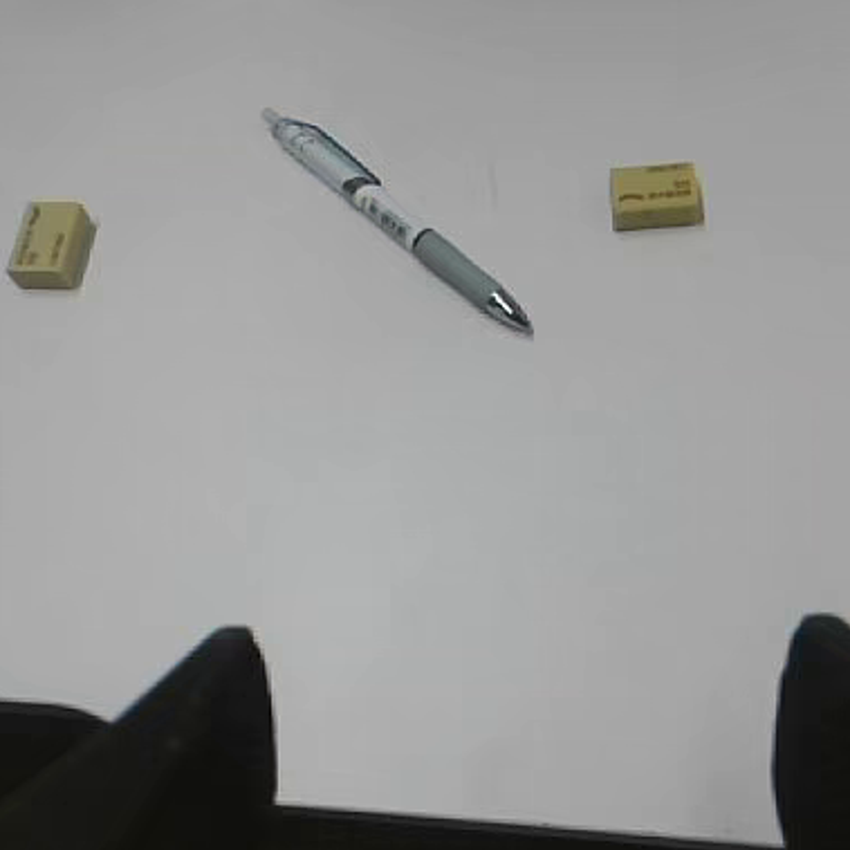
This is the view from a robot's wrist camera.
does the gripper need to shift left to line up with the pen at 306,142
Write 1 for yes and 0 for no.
1
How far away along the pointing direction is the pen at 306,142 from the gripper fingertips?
34.6 centimetres.
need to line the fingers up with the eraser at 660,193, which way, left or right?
Right.
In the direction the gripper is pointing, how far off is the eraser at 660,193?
31.1 centimetres.
